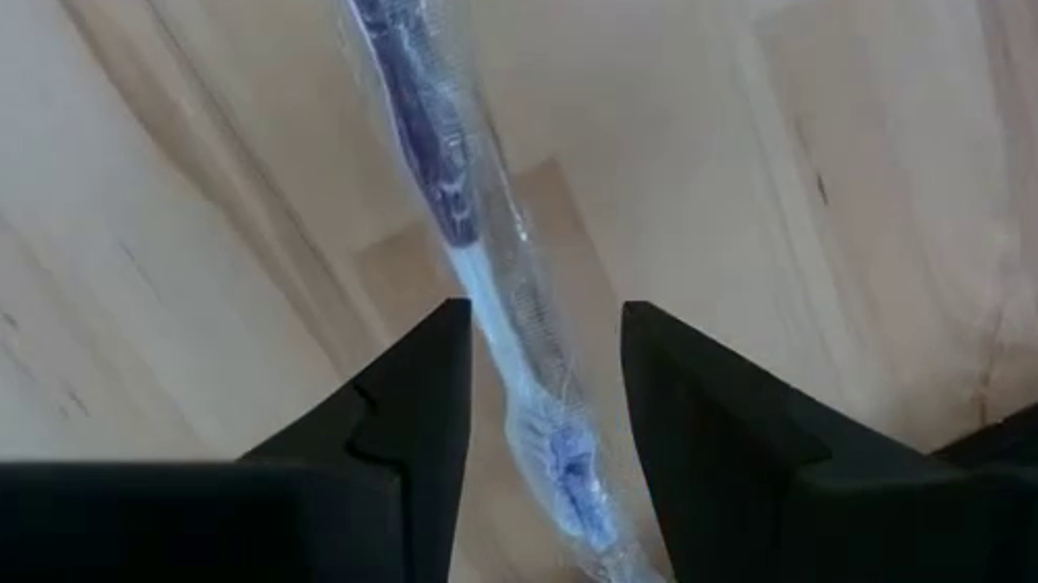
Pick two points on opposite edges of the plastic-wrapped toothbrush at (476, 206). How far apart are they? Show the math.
Real size ≈ 1.4 cm
Opposite edges: (437, 221), (509, 194)
Size in the image = √((509 - 437)² + (221 - 194)²) = 77 px
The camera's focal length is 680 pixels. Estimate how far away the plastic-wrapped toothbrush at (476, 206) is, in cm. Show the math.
Distance from the camera = focal length × real size / size in the image = 680 × 1.4 / 77 = 12.4 cm
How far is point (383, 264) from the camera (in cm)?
12.8
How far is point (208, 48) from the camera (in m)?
0.114
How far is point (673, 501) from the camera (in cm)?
8.4
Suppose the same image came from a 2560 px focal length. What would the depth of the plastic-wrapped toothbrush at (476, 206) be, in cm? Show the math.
Distance from the camera = focal length × real size / size in the image = 2560 × 1.4 / 77 = 46.5 cm
